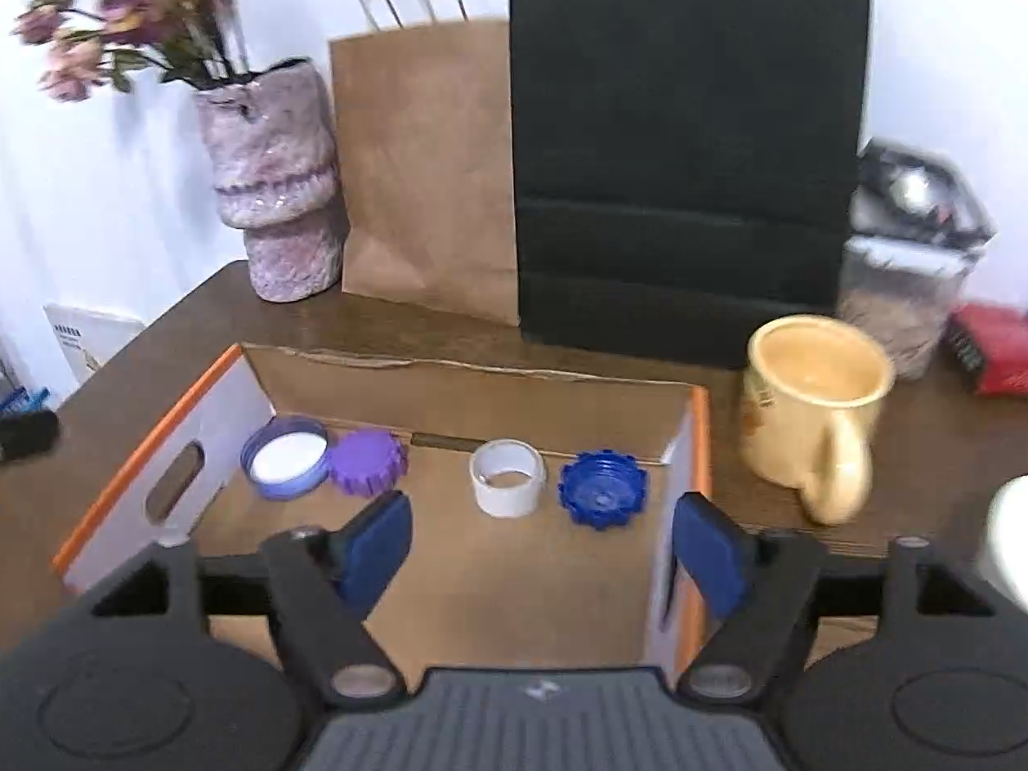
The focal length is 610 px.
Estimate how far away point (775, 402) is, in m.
0.35
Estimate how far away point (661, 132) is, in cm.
40.2
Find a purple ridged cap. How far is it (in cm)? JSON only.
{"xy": [367, 463], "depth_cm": 38.9}
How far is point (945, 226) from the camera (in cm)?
37.9
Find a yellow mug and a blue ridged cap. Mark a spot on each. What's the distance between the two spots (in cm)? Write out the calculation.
Yellow mug: pixel (818, 411), depth ≈ 33.0 cm
Blue ridged cap: pixel (602, 489), depth ≈ 36.1 cm
Difference across the image ≈ 13.4 cm
Depth difference = 36.1 − 33.0 = 3.1 cm
Total distance = √(difference across the image² + depth difference²) = √(13.4² + 3.1²) = 13.8 cm
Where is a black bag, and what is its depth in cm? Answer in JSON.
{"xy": [687, 137], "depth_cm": 39.6}
